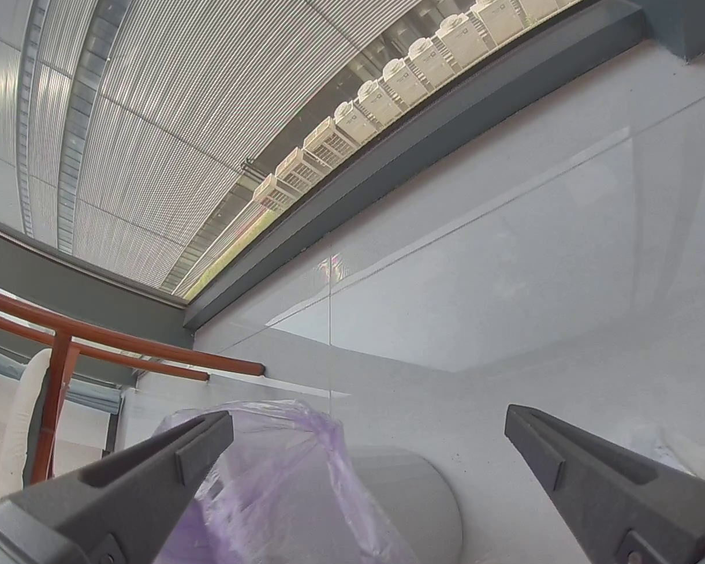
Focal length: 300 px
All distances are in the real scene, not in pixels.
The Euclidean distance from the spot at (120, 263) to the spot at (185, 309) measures 279 mm.
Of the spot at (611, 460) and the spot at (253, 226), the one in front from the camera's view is the spot at (611, 460).
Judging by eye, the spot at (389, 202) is 455 mm from the camera.
